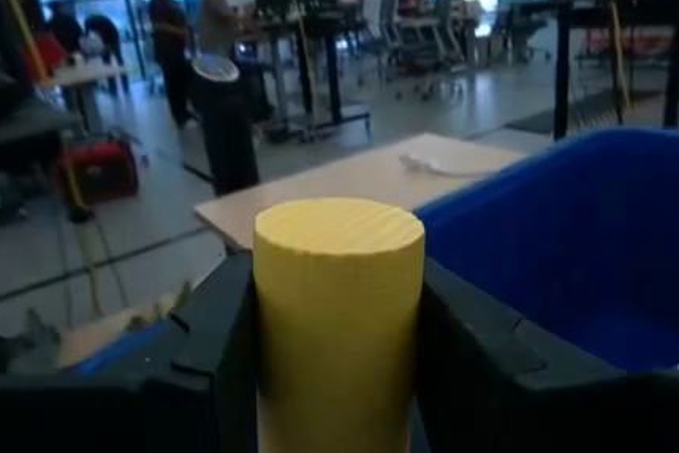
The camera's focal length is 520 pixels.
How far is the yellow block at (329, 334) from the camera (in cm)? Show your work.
Actual size ~ 2.6 cm
Edge pixels: (261, 334), (413, 334)
Apparent size = 413 - 261 = 152 px
Depth = focal length * actual size / apparent size = 520 * 2.6 / 152 = 8.9 cm
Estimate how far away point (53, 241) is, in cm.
285.4
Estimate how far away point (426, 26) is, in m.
4.542
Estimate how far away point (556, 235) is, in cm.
51.9
